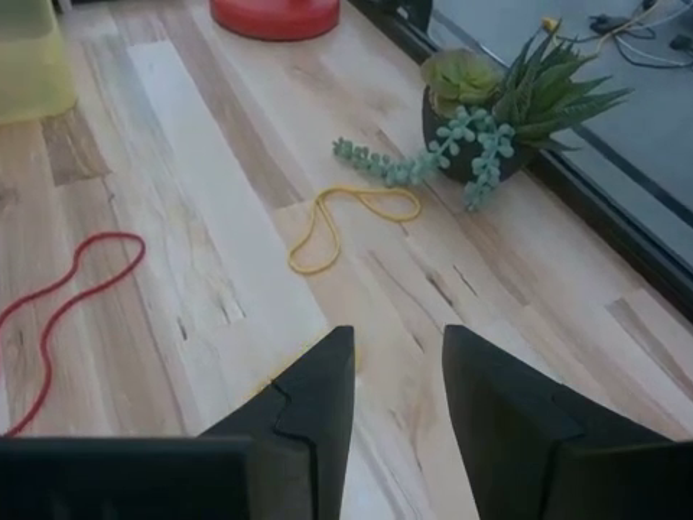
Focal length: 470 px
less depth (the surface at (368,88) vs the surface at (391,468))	The surface at (391,468).
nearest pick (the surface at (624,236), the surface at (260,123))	The surface at (624,236).
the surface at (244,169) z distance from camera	38 centimetres.
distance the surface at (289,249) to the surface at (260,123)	15 centimetres.
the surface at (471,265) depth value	33 centimetres.
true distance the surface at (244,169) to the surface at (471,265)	19 centimetres.
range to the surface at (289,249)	33 centimetres.
